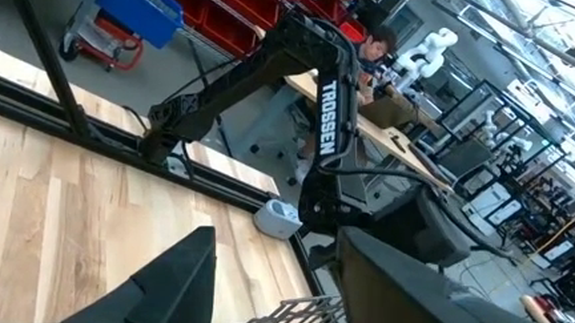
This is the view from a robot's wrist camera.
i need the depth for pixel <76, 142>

About 0.688 m.

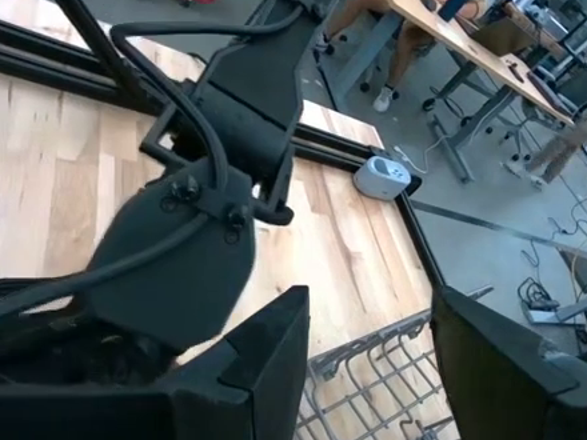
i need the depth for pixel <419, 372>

About 0.600 m.

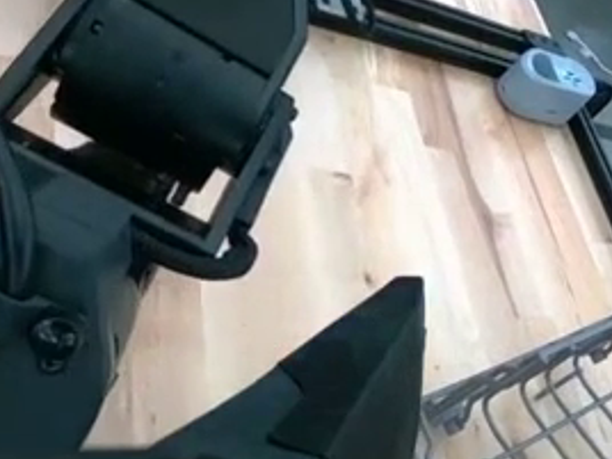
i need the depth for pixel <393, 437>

About 0.083 m.

